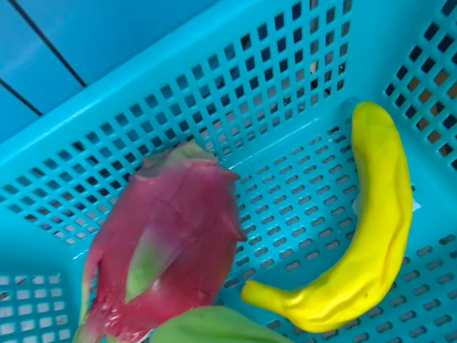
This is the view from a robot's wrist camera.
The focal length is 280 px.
[INFO] Euclidean distance the banana located at (380, 226) to the dragon fruit located at (170, 234): 12 cm.
[INFO] the dragon fruit located at (170, 234) depth: 14 cm.
[INFO] the dragon fruit located at (170, 234) span across: 8 cm.
[INFO] physical length of the dragon fruit located at (170, 234): 12 cm.
